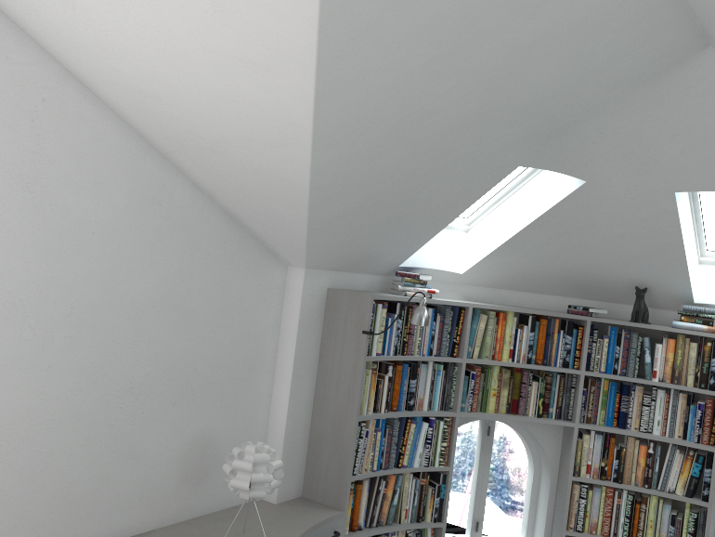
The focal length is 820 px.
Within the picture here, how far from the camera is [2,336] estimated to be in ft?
11.6

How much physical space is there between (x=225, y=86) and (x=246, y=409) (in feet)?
7.64

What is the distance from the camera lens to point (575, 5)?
323 cm

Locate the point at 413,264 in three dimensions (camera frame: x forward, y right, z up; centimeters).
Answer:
(577, 39, 3)

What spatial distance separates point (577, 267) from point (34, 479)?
12.7 feet

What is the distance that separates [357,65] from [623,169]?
2542mm

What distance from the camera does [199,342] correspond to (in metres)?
4.58

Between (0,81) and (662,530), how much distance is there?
513cm

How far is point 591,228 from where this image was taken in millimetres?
5543

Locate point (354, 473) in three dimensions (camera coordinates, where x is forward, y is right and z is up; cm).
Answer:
(527, -2, -130)

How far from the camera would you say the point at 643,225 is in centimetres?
545

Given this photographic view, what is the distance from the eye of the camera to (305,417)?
5330mm

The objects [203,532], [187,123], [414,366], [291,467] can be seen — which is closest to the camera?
[187,123]

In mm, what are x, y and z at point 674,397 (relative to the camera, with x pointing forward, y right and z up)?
(5915, 2245, -908)

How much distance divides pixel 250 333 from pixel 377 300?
0.95m

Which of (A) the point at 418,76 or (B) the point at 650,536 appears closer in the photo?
(A) the point at 418,76

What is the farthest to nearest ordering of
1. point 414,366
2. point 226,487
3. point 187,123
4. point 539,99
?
point 414,366 > point 226,487 > point 539,99 > point 187,123

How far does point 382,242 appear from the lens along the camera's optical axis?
17.1ft

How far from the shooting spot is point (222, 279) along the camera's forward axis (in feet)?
15.4

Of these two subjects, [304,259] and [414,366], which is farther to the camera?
[414,366]

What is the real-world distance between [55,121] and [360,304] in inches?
89.8

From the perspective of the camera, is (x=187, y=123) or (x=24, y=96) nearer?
(x=24, y=96)

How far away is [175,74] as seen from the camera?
11.0 feet
